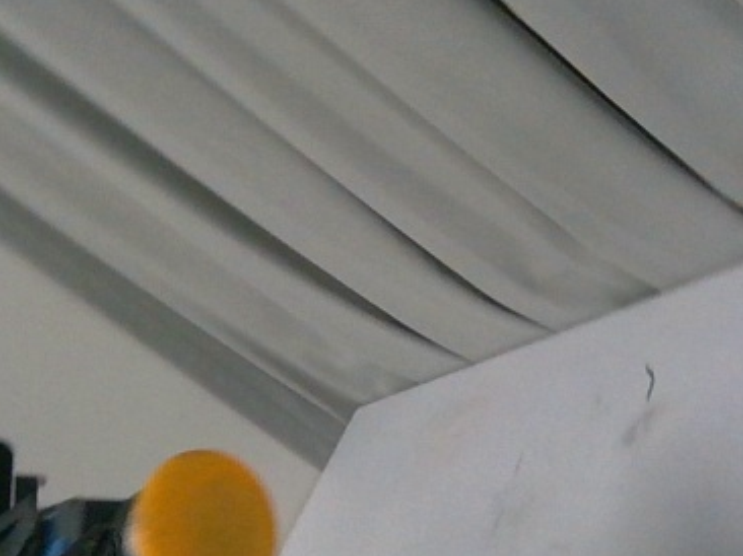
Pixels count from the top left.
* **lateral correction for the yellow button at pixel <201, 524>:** left
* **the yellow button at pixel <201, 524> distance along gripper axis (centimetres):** 6.1
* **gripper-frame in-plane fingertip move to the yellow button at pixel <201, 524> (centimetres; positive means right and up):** -4.2, -5.5
